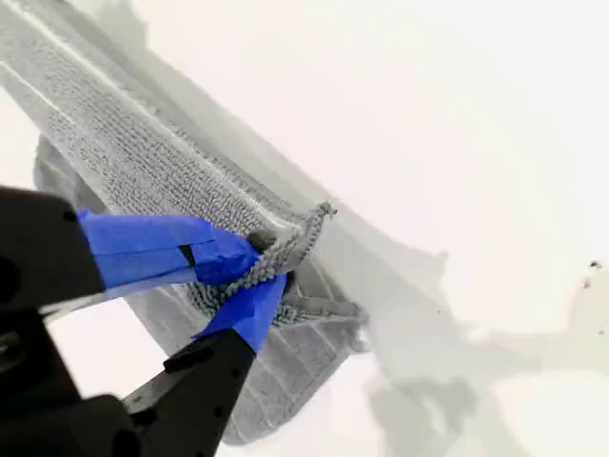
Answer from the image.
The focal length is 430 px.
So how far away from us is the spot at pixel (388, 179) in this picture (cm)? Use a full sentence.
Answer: The estimated depth of the spot at pixel (388, 179) from the camera is 19.6 centimeters.
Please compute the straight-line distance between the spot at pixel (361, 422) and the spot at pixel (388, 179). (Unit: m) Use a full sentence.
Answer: Measured point to point, the spot at pixel (361, 422) and the spot at pixel (388, 179) are 0.132 meters apart.
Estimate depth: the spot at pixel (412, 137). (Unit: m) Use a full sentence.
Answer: The spot at pixel (412, 137) sits 0.187 meters from the camera.
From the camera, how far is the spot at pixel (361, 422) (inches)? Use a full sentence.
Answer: The camera is separated from the spot at pixel (361, 422) by 9.2 inches.
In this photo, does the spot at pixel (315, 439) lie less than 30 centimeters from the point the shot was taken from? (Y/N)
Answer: Y
